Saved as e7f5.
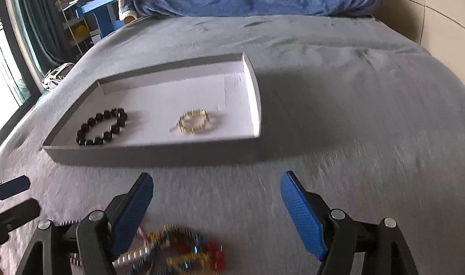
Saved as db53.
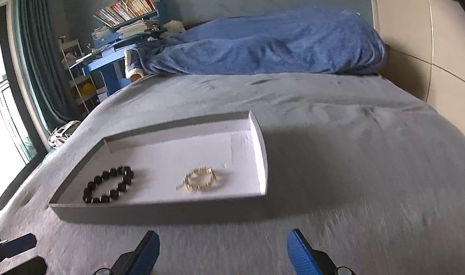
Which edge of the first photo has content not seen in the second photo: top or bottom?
Bottom.
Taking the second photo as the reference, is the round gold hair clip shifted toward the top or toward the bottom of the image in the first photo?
Toward the top.
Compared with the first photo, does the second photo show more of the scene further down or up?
Up.
